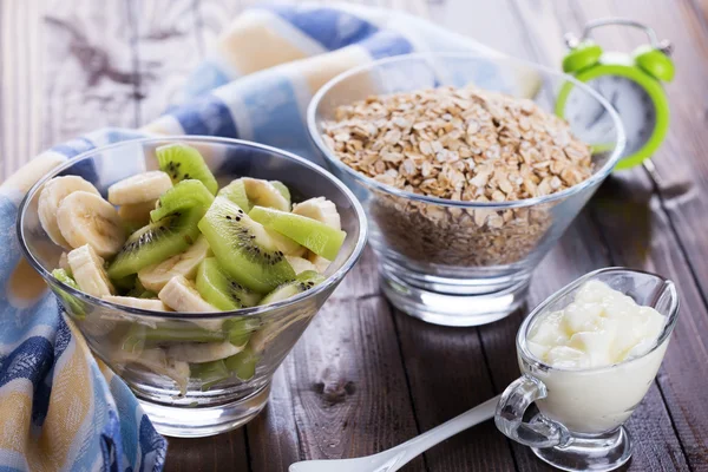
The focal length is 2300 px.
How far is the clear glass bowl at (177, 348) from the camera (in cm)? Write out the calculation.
Opposite edges: (17, 238), (366, 238)
True size ≈ 13.2 cm
Apparent size = 366 - 17 = 349 px
Distance = focal length · true size / apparent size = 2300 · 13.2 / 349 = 87.0 cm
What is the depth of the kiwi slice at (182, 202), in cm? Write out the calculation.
Opposite edges: (158, 202), (215, 198)
True size ≈ 2.2 cm
Apparent size = √((215 - 158)² + (202 - 198)²) = 57 px
Distance = focal length · true size / apparent size = 2300 · 2.2 / 57 = 88.8 cm
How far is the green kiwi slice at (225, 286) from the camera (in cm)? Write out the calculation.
Opposite edges: (202, 260), (256, 305)
True size ≈ 2.6 cm
Apparent size = √((256 - 202)² + (305 - 260)²) = 70 px
Distance = focal length · true size / apparent size = 2300 · 2.6 / 70 = 85.4 cm
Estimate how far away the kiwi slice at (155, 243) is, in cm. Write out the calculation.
Opposite edges: (108, 266), (197, 223)
True size ≈ 3.7 cm
Apparent size = √((197 - 108)² + (266 - 223)²) = 99 px
Distance = focal length · true size / apparent size = 2300 · 3.7 / 99 = 86.0 cm
